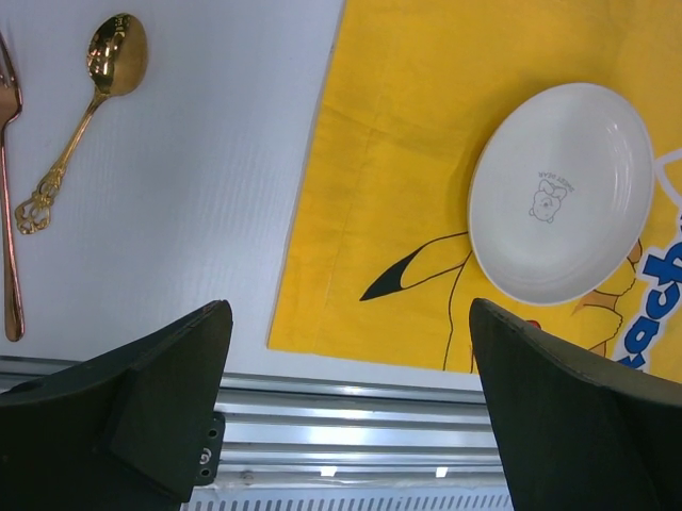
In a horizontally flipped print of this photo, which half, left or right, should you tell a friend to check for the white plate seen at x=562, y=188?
left
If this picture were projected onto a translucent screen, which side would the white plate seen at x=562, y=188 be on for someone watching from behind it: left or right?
left
